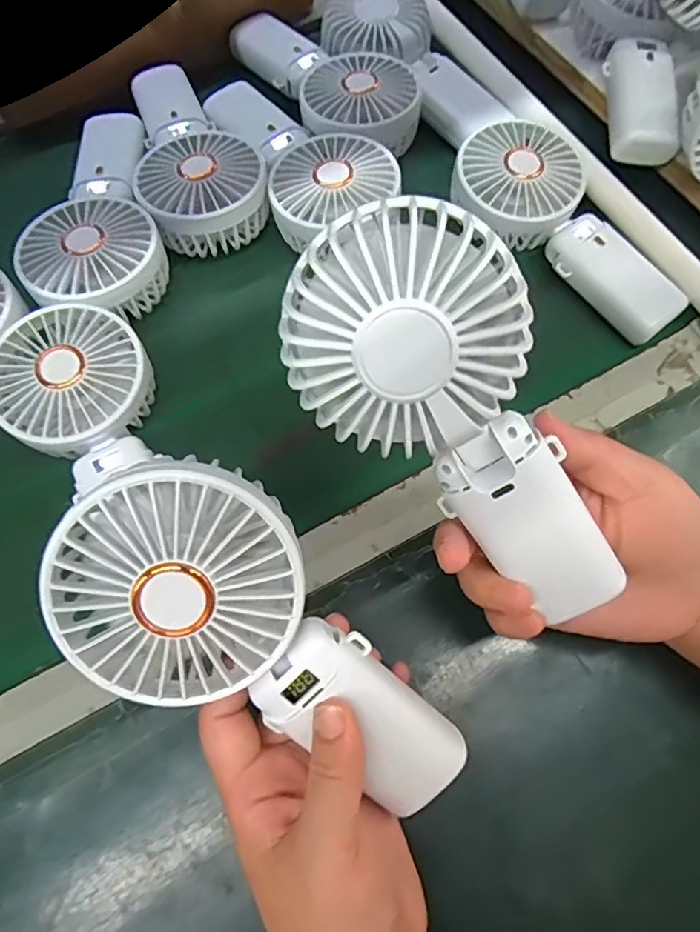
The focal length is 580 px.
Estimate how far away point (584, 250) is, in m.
0.378
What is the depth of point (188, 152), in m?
0.402
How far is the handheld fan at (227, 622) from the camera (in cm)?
23.5
